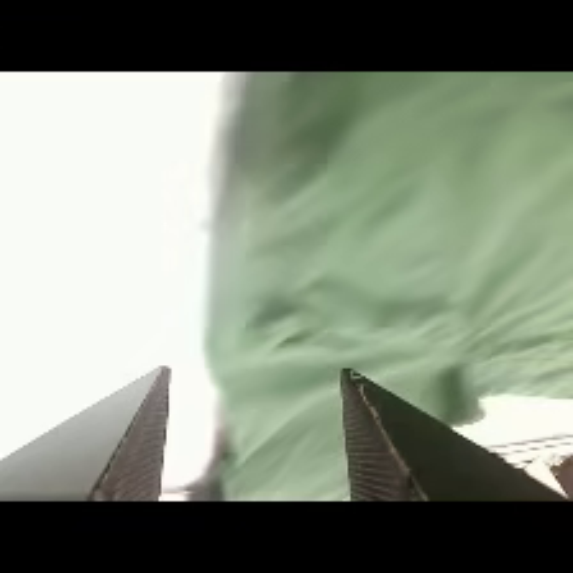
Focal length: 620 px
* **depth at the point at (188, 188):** 170mm
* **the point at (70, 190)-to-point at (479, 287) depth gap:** 143mm
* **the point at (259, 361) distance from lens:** 250mm
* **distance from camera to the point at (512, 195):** 258mm
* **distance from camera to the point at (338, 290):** 242mm
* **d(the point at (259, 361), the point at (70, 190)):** 120mm
